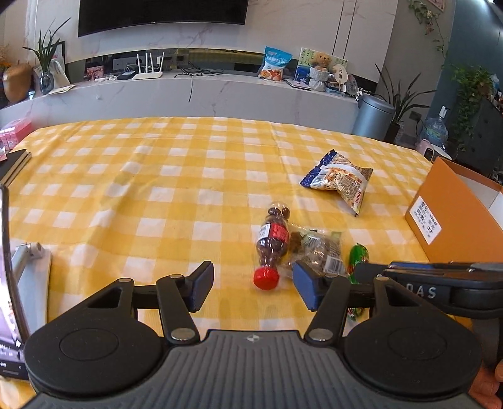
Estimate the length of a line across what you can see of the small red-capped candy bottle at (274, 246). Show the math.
Physical size ≈ 2.8 cm
Edge pixels: (256, 242), (286, 250)
Size in the image = √((286 - 256)² + (250 - 242)²) = 31 px
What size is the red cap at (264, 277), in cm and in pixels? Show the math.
Physical size ≈ 2.1 cm
Edge pixels: (253, 275), (278, 280)
Size in the image = √((278 - 253)² + (280 - 275)²) = 25 px
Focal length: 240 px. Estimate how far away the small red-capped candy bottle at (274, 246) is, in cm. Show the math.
Distance = focal length × physical size / size in the image = 240 × 2.8 / 31 = 21.7 cm
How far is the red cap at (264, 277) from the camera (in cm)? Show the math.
Distance = focal length × physical size / size in the image = 240 × 2.1 / 25 = 20.2 cm
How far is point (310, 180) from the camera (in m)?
0.326
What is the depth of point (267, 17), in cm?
120.6
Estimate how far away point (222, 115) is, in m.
1.440
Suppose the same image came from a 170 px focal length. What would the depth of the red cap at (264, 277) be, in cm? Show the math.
Distance = focal length × physical size / size in the image = 170 × 2.1 / 25 = 14.3 cm
